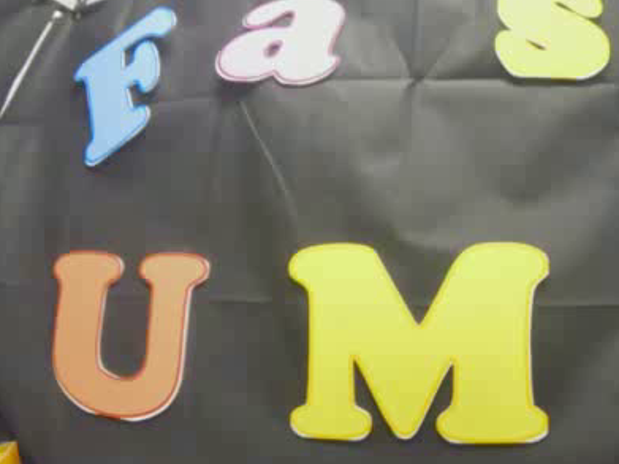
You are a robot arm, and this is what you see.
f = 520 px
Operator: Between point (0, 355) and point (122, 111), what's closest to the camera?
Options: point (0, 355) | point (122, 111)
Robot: point (0, 355)
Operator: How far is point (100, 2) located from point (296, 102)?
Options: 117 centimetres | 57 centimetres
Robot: 57 centimetres
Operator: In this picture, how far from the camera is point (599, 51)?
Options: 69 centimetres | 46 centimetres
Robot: 69 centimetres
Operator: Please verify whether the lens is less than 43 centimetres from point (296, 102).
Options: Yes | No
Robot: No
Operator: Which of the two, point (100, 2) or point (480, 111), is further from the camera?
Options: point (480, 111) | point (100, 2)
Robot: point (100, 2)
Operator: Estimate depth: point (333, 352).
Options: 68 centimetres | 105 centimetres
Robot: 68 centimetres
